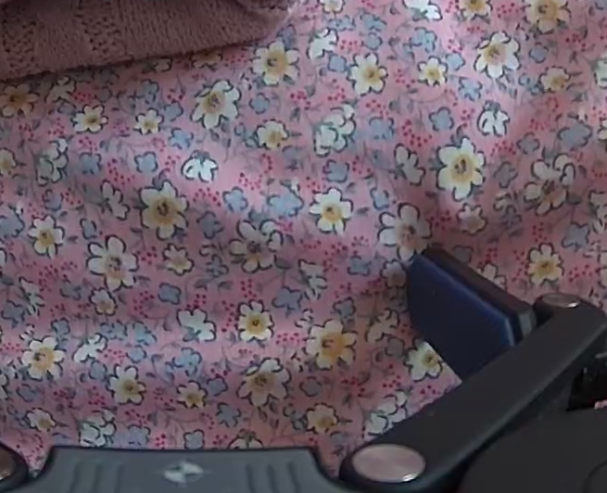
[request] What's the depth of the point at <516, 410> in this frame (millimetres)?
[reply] 74
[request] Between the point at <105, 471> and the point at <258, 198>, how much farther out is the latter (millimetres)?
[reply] 98
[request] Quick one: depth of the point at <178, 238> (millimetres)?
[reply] 157
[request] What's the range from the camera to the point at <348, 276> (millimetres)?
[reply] 151
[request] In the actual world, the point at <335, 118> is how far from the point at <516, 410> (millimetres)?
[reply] 104
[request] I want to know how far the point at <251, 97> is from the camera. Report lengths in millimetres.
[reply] 170
